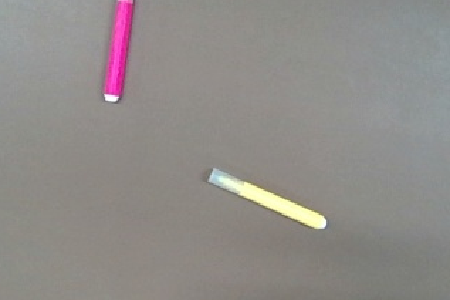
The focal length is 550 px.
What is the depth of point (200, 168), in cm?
57.1
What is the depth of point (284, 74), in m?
0.559
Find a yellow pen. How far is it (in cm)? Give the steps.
Pixel: (223, 179)
Endpoints: (211, 175), (326, 225)
Span in pixels = sqrt((326 - 211)^2 + (225 - 175)^2) = 125 px
Physical span: about 13.4 cm
Distance = focal length * physical span / span in pixels = 550 * 13.4 / 125 = 59.0 cm
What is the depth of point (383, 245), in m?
0.588
